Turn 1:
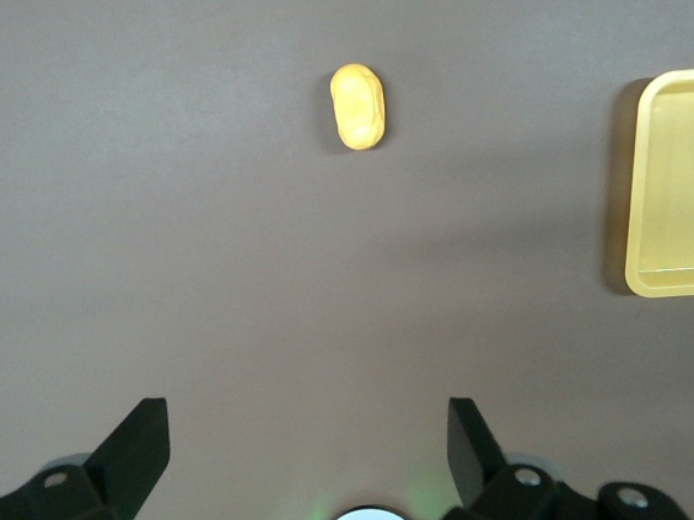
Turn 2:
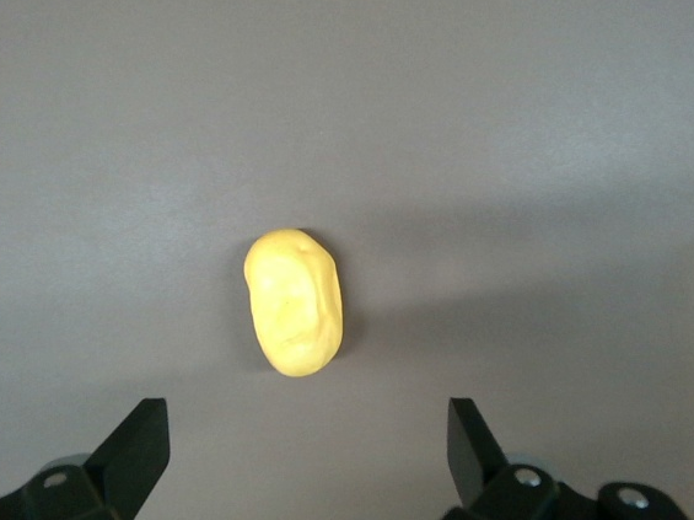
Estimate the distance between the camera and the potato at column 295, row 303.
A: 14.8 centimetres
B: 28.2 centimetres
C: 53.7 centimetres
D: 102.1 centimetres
B
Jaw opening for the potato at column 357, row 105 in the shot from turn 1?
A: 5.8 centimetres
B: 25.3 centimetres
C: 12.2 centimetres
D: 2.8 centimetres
A
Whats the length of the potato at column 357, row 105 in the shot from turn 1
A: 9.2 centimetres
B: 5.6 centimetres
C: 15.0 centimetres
A
